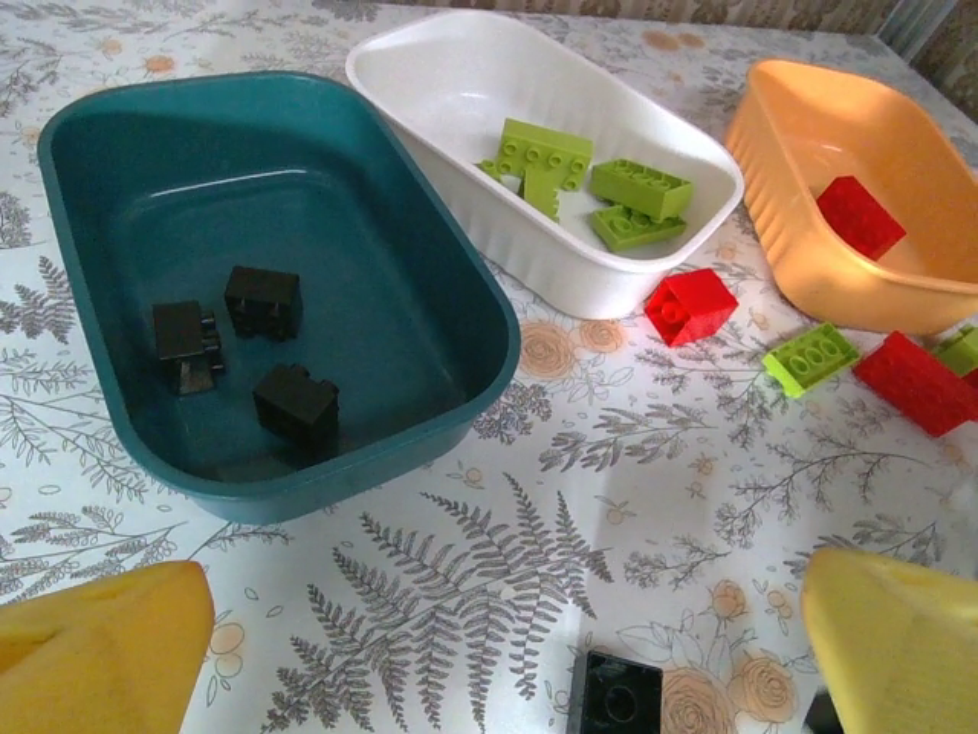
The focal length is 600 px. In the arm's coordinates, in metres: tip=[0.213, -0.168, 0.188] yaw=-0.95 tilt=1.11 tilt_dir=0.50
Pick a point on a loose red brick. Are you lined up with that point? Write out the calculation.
Loose red brick: pixel (691, 305)
Spot straight below the gripper: (404, 718)
Offset right in the picture ≈ 0.148 m
Offset up in the picture ≈ 0.209 m
Picture right, in the arm's axes = (cos(yaw), sin(yaw)) = (cos(-0.95), sin(-0.95)) = (0.582, -0.813)
Picture up, in the arm's axes = (-sin(yaw), cos(yaw)) = (0.813, 0.582)
Move = offset right · picture right + offset up · picture up = 0.148 · (0.582, -0.813) + 0.209 · (0.813, 0.582) = (0.256, 0.001) m
New position = tip + move = (0.213, -0.168) + (0.256, 0.001) = (0.469, -0.167) m
Length of the move = √(0.256² + 0.001²) = 0.256 m
Lined up (within 0.02 m)? 0.256 ≥ 0.02, so no
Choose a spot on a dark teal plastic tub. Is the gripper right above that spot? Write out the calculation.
Dark teal plastic tub: pixel (382, 230)
Spot straight below the gripper: (404, 718)
Offset right in the picture ≈ -0.035 m
Offset up in the picture ≈ 0.251 m
Picture right, in the arm's axes = (cos(yaw), sin(yaw)) = (cos(-0.95), sin(-0.95)) = (0.582, -0.813)
Picture up, in the arm's axes = (-sin(yaw), cos(yaw)) = (0.813, 0.582)
Move = offset right · picture right + offset up · picture up = -0.035 · (0.582, -0.813) + 0.251 · (0.813, 0.582) = (0.184, 0.175) m
New position = tip + move = (0.213, -0.168) + (0.184, 0.175) = (0.397, 0.007) m
Length of the move = √(0.184² + 0.175²) = 0.254 m
Lined up (within 0.02 m)? 0.254 ≥ 0.02, so no
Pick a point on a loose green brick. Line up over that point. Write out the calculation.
Loose green brick: pixel (812, 358)
Spot straight below the gripper: (404, 718)
Offset right in the picture ≈ 0.241 m
Offset up in the picture ≈ 0.200 m
Picture right, in the arm's axes = (cos(yaw), sin(yaw)) = (cos(-0.95), sin(-0.95)) = (0.582, -0.813)
Picture up, in the arm's axes = (-sin(yaw), cos(yaw)) = (0.813, 0.582)
Move = offset right · picture right + offset up · picture up = 0.241 · (0.582, -0.813) + 0.200 · (0.813, 0.582) = (0.303, -0.080) m
New position = tip + move = (0.213, -0.168) + (0.303, -0.080) = (0.516, -0.248) m
Length of the move = √(0.303² + (-0.080)²) = 0.313 m
Lined up already (within 0.02 m)? 0.313 ≥ 0.02, so no
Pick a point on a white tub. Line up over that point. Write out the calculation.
White tub: pixel (443, 92)
Spot straight below the gripper: (404, 718)
Offset right in the picture ≈ -0.006 m (measured in the arm's xy plane; from this camera angle, the point appears right of the landing spot)
Offset up in the picture ≈ 0.410 m
Picture right, in the arm's axes = (cos(yaw), sin(yaw)) = (cos(-0.95), sin(-0.95)) = (0.582, -0.813)
Picture up, in the arm's axes = (-sin(yaw), cos(yaw)) = (0.813, 0.582)
Move = offset right · picture right + offset up · picture up = -0.006 · (0.582, -0.813) + 0.410 · (0.813, 0.582) = (0.330, 0.243) m
New position = tip + move = (0.213, -0.168) + (0.330, 0.243) = (0.543, 0.075) m
Length of the move = √(0.330² + 0.243²) = 0.410 m
Lined up already (within 0.02 m)? 0.410 ≥ 0.02, so no
